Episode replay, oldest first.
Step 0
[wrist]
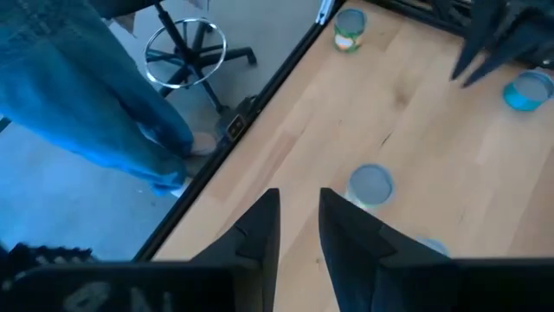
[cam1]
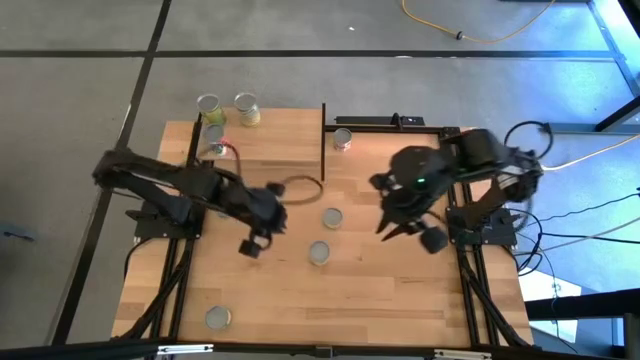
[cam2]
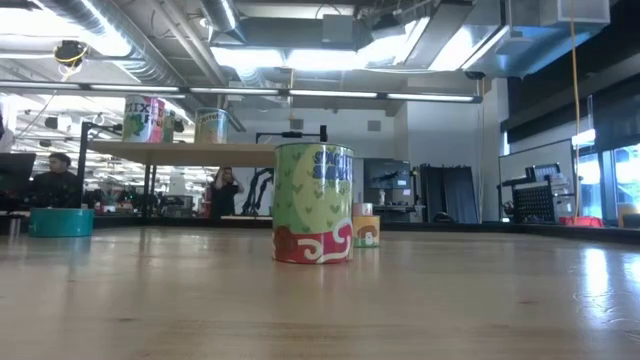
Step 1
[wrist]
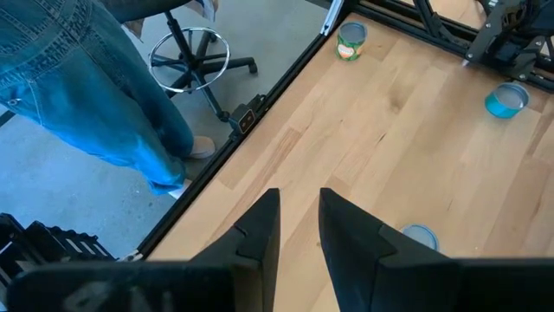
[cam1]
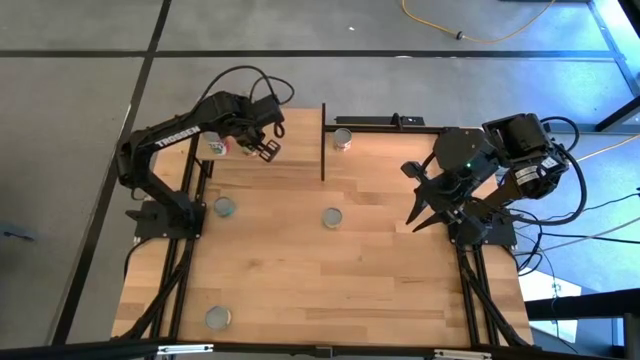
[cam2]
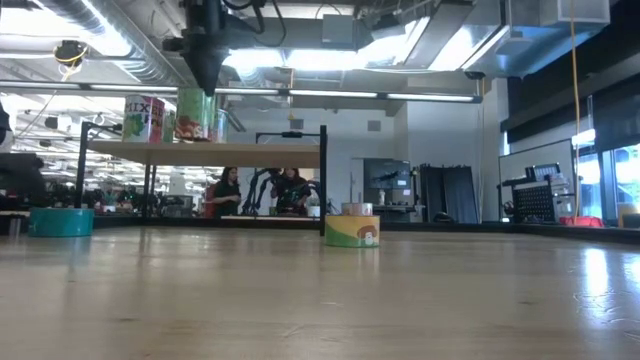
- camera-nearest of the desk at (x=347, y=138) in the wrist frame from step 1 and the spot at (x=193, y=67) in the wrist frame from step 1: The desk at (x=347, y=138) in the wrist frame from step 1
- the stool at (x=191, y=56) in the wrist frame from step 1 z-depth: 153.2 centimeters
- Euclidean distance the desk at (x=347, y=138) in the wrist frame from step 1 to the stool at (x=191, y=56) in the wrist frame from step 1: 123.8 centimeters
